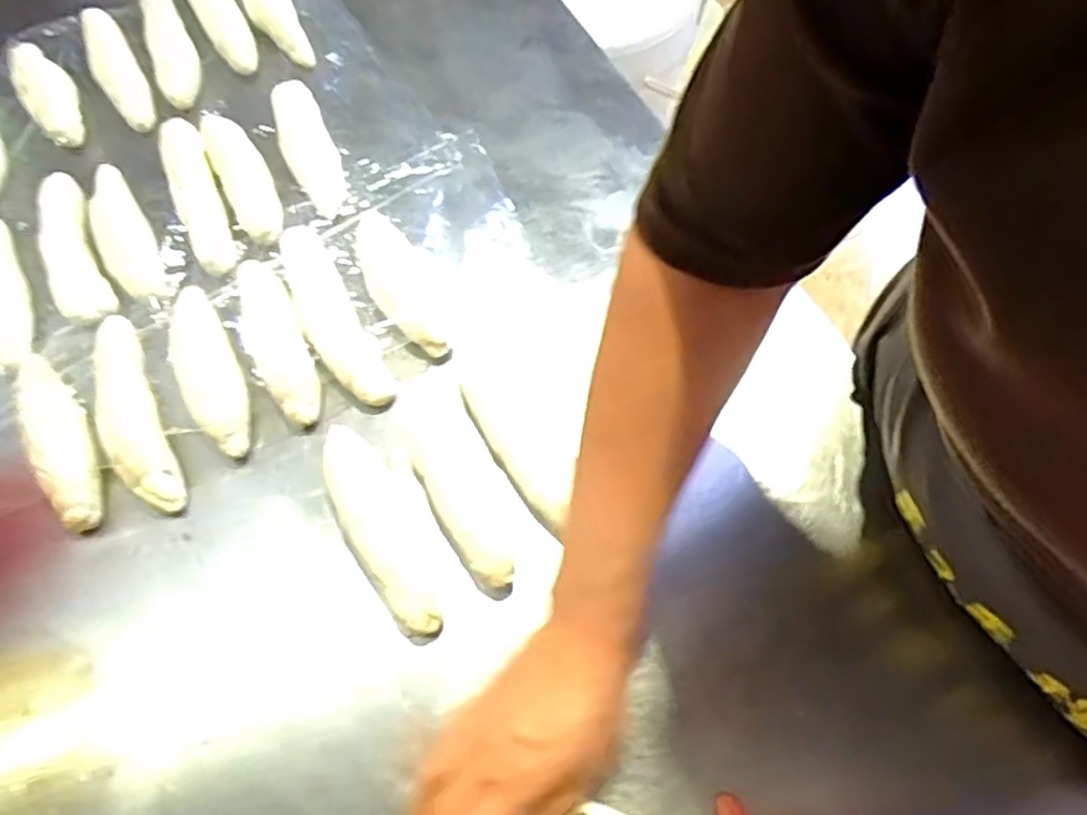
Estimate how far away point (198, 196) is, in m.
0.613
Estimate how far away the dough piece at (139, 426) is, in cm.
54.0
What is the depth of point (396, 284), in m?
0.550
